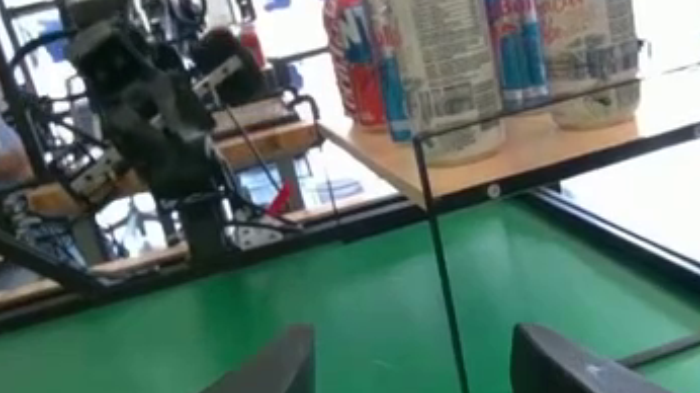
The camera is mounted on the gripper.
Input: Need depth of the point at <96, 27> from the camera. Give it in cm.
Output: 54.8 centimeters
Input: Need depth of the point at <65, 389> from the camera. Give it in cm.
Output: 60.8 centimeters
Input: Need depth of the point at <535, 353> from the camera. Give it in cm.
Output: 9.2 centimeters
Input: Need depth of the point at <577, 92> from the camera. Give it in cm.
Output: 40.6 centimeters
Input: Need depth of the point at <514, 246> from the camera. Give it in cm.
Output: 68.4 centimeters
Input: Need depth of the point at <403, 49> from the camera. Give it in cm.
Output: 42.0 centimeters
